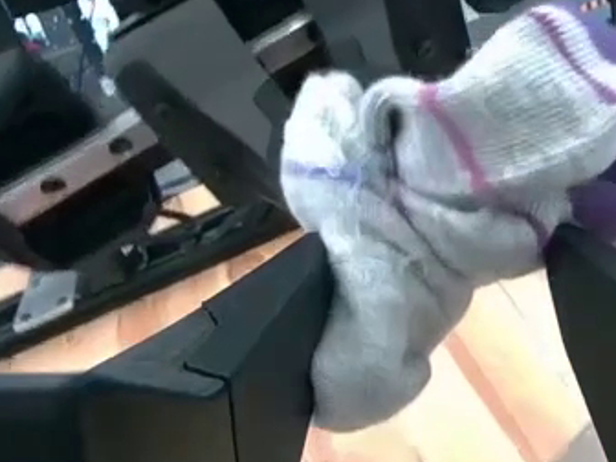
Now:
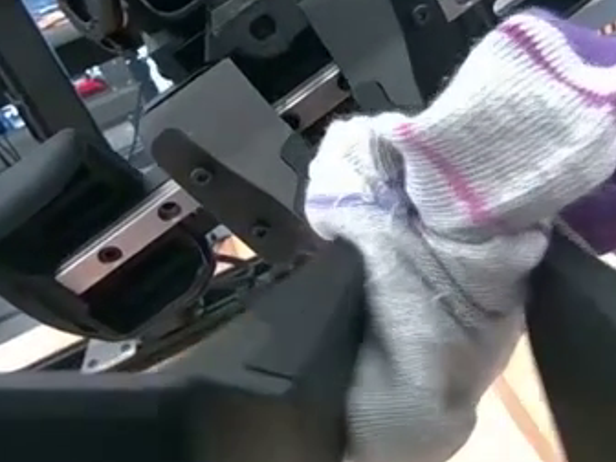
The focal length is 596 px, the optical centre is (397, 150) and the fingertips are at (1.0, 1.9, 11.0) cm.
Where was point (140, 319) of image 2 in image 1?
[80, 253]
